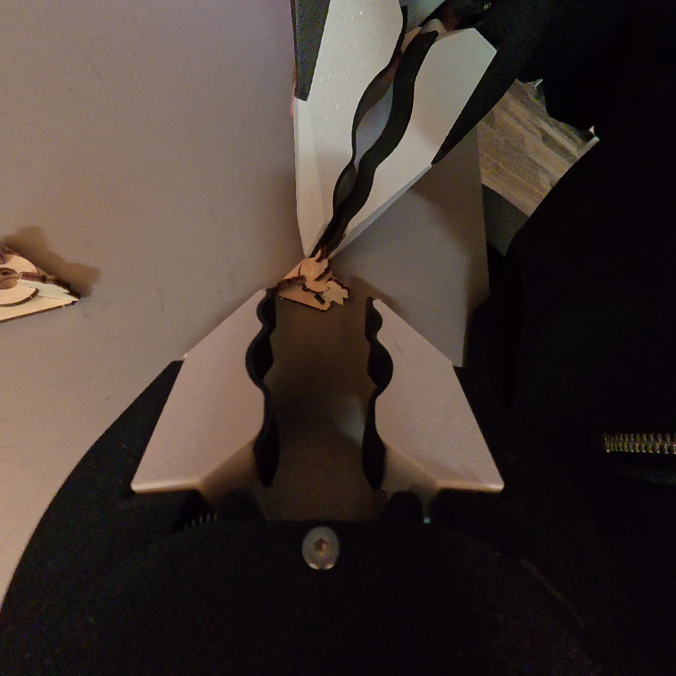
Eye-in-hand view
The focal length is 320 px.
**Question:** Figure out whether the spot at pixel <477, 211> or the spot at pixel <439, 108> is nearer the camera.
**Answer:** the spot at pixel <439, 108>

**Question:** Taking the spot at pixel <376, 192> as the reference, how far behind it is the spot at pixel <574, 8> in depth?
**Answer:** 5.8cm

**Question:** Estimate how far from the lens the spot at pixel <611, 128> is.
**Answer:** 19.2cm

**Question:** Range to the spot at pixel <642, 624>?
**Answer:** 11.7cm

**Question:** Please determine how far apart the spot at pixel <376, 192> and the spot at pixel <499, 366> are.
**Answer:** 12.7cm

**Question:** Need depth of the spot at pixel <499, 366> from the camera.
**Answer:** 19.5cm

